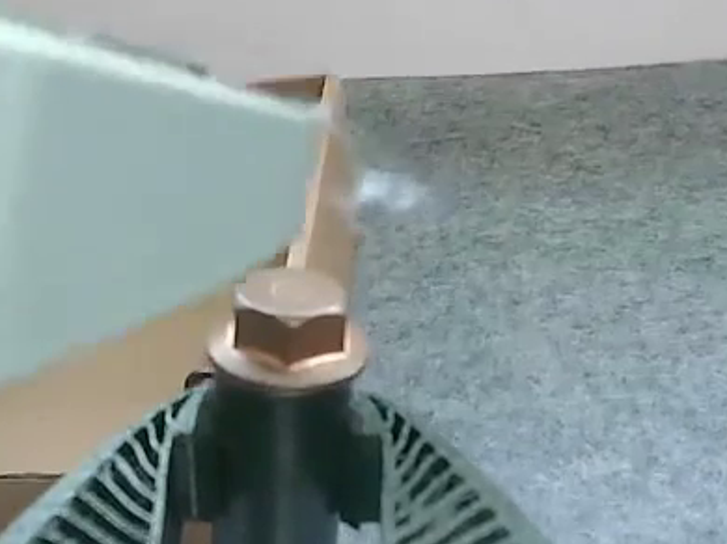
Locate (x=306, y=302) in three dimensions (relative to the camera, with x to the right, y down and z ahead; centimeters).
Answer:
(-0.7, 0.4, 10.9)

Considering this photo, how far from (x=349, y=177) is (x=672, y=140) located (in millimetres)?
154

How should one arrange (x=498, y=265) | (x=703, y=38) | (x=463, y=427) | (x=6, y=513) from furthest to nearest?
(x=703, y=38)
(x=498, y=265)
(x=463, y=427)
(x=6, y=513)

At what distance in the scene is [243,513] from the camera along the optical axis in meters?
0.117

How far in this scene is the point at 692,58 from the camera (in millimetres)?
424

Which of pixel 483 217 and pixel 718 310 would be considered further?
pixel 483 217

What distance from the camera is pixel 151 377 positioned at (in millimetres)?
336

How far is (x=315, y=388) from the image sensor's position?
10.7 cm

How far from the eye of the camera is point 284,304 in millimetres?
108

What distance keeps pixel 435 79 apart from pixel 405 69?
1.7 cm

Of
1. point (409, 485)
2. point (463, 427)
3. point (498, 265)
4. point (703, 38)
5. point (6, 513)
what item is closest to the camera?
point (409, 485)

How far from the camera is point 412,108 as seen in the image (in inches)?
17.12

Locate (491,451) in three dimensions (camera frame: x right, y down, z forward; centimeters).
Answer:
(4.1, 5.8, 27.4)

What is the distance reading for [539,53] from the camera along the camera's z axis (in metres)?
0.433

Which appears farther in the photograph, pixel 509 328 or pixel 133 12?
pixel 133 12

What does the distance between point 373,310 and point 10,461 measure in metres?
0.145

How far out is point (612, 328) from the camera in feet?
0.995

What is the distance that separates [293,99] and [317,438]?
23.9cm

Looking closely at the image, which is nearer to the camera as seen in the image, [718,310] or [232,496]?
[232,496]

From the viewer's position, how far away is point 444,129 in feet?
1.359

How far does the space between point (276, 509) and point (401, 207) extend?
267 millimetres

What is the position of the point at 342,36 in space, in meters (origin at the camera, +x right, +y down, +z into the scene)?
(-0.011, -0.124, 0.440)
